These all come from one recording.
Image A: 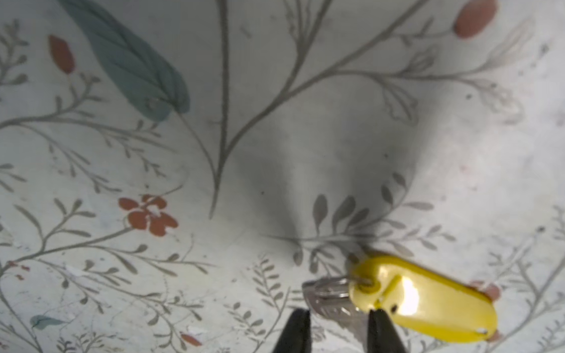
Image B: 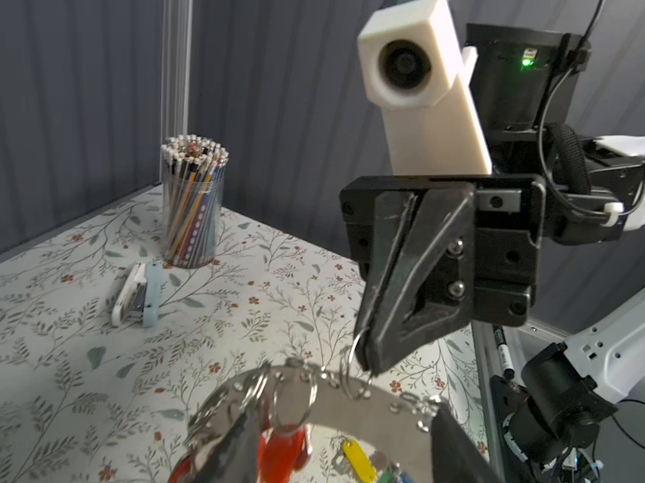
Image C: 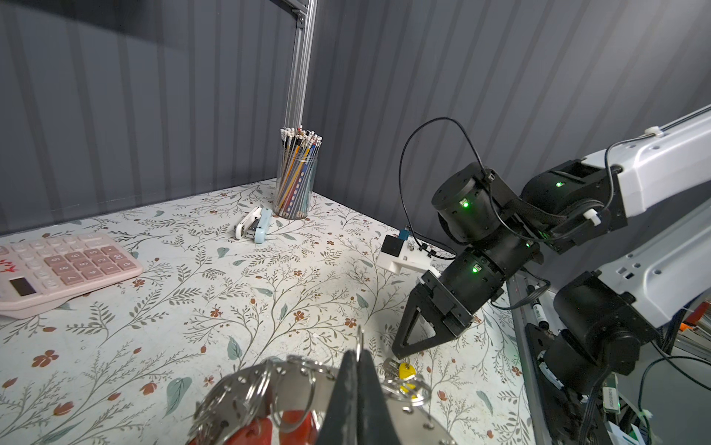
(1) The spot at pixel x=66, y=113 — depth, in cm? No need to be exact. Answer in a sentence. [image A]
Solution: The spot at pixel x=66, y=113 is at a depth of 10 centimetres.
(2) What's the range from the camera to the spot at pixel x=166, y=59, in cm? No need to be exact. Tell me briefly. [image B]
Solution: The depth of the spot at pixel x=166, y=59 is 67 centimetres.
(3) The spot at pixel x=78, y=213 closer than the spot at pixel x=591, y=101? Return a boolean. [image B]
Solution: false
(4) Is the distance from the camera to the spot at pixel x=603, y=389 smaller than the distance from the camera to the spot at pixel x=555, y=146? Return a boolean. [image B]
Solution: false
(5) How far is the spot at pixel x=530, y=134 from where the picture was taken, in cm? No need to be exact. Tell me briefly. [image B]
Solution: The depth of the spot at pixel x=530, y=134 is 21 centimetres.
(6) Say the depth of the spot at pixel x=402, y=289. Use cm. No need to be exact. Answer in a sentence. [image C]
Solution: Looking through the camera, the spot at pixel x=402, y=289 is about 46 centimetres away.
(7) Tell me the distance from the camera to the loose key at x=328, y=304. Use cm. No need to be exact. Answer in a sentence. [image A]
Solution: Looking through the camera, the loose key at x=328, y=304 is about 12 centimetres away.
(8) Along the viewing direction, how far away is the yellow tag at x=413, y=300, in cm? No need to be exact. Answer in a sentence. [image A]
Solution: The range from the camera to the yellow tag at x=413, y=300 is 10 centimetres.
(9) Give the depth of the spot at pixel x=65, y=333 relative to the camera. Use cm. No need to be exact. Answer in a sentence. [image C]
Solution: The spot at pixel x=65, y=333 has a depth from the camera of 26 centimetres.
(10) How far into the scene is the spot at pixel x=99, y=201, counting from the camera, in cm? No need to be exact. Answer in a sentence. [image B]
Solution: The spot at pixel x=99, y=201 appears at a camera distance of 65 centimetres.
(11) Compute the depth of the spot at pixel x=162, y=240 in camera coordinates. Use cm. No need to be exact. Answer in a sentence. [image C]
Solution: The spot at pixel x=162, y=240 is at a depth of 42 centimetres.
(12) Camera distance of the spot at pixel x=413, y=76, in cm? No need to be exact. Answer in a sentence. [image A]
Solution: The spot at pixel x=413, y=76 has a depth from the camera of 6 centimetres.
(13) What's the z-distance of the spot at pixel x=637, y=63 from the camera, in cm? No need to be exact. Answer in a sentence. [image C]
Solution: Judging by eye, the spot at pixel x=637, y=63 is 46 centimetres from the camera.
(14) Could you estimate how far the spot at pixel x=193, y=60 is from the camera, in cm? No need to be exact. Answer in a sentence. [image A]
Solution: The distance between the camera and the spot at pixel x=193, y=60 comes out to 7 centimetres.
